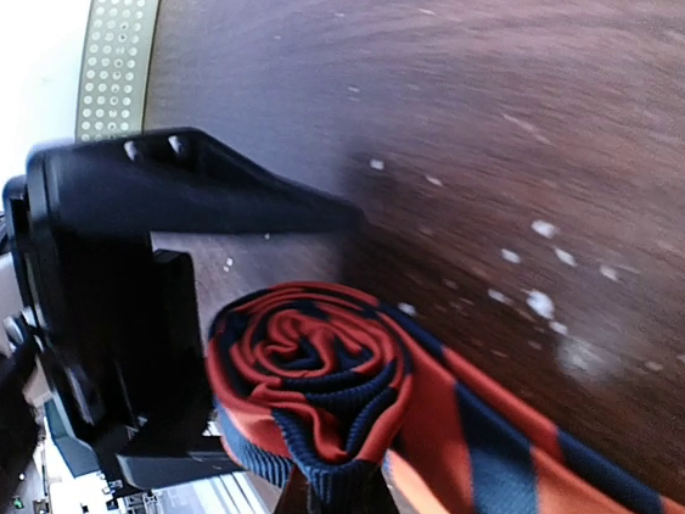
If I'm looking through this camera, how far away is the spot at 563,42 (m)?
0.068 m
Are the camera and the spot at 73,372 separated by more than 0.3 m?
no
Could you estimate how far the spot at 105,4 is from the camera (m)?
0.347 m
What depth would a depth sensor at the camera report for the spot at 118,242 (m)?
0.119 m
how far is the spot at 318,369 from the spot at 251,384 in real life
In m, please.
0.016 m
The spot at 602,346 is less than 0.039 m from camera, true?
no
